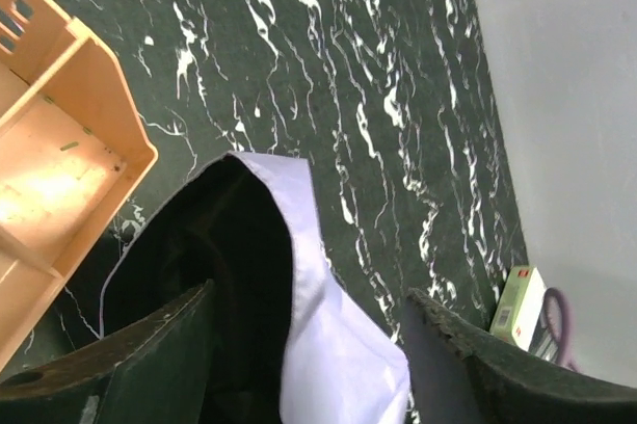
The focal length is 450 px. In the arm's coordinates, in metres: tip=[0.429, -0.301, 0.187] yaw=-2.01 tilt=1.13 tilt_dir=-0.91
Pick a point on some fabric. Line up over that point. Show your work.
Fabric: at (338, 368)
Going straight down, the gripper lands at: (116, 278)
Error right in the picture ≈ 0.036 m
Error up in the picture ≈ -0.035 m
Picture right, in the arm's axes = (cos(yaw), sin(yaw)) = (cos(-2.01), sin(-2.01)) = (-0.425, -0.905)
Picture up, in the arm's axes = (-sin(yaw), cos(yaw)) = (0.905, -0.425)
Move = error right · picture right + error up · picture up = 0.036 · (-0.425, -0.905) + (-0.035) · (0.905, -0.425) = (-0.047, -0.018) m
New position = tip + move = (0.429, -0.301) + (-0.047, -0.018) = (0.382, -0.319) m
Length of the move = √((-0.047)² + (-0.018)²) = 0.050 m
Lined up already (within 0.02 m)? 0.050 ≥ 0.02, so no
